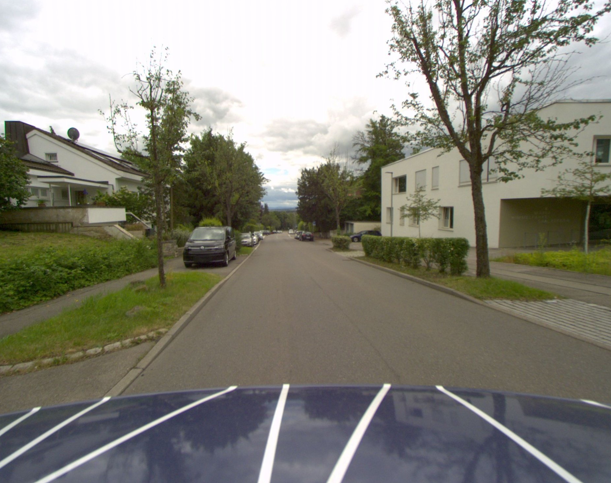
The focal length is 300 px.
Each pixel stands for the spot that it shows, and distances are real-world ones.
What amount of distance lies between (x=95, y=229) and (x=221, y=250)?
6.68 metres

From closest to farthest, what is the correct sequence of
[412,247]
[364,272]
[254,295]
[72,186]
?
[254,295], [412,247], [364,272], [72,186]

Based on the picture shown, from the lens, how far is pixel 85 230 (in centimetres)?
1389

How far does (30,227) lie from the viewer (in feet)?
44.8

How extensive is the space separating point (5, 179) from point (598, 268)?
21269mm

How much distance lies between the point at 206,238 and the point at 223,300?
8104 millimetres

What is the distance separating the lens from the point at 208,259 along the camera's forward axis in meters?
12.2

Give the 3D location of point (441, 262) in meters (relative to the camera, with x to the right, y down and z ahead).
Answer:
(3.95, 0.61, 9.05)

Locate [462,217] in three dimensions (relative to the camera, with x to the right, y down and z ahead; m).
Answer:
(11.46, -1.79, 22.77)

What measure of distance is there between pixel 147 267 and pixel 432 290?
1127 centimetres

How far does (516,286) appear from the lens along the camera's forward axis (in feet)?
28.9

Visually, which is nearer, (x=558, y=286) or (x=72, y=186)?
(x=558, y=286)

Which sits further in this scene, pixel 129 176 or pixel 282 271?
pixel 129 176

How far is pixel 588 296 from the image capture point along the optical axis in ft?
24.9

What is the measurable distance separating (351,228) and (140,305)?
40.7m

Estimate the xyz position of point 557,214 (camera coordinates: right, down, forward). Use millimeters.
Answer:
(15389, -1644, 19402)

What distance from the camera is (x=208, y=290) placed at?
781 cm

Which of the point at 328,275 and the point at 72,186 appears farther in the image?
the point at 72,186

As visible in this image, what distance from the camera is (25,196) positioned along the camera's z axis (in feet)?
38.0

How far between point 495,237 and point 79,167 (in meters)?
28.8

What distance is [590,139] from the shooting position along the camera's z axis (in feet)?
50.9

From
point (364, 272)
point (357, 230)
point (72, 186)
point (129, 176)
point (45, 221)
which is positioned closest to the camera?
point (364, 272)

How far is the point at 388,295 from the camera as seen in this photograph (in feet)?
26.1
